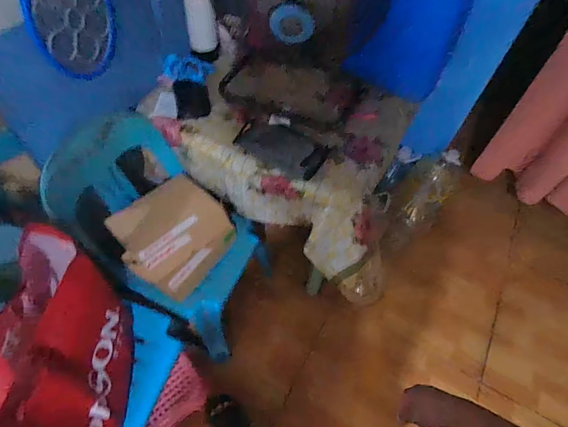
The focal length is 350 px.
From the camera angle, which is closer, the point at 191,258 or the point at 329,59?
the point at 191,258

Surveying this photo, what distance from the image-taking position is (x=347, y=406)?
136.8 centimetres

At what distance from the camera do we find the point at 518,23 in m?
1.136

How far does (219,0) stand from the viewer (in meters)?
1.172

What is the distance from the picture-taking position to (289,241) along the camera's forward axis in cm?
153.7

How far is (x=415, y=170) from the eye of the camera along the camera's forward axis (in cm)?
150.0

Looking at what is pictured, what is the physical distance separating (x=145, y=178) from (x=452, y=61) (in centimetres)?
108.9

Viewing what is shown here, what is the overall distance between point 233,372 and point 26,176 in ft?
3.368

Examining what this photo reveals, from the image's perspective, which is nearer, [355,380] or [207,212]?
[207,212]

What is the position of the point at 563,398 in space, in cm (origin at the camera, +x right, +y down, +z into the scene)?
(108.7, 71.9, 136.3)

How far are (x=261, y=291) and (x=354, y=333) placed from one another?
42.6 cm

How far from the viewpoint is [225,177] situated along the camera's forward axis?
107.8 centimetres

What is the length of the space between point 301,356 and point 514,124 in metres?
1.457

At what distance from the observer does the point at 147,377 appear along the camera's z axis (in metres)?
0.942

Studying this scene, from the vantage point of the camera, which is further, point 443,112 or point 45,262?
point 443,112

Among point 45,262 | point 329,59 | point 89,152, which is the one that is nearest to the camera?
point 45,262

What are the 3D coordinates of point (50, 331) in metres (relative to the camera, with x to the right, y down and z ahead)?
(-0.465, 0.234, 0.697)

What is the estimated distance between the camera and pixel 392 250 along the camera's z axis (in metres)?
1.452

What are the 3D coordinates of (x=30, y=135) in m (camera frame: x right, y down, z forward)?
(-0.629, -0.194, 0.867)

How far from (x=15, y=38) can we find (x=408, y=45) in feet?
3.539

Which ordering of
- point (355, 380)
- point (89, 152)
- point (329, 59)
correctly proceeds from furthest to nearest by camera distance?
1. point (355, 380)
2. point (329, 59)
3. point (89, 152)

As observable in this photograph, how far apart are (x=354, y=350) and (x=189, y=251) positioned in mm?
829

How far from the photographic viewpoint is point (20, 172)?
1.152 meters
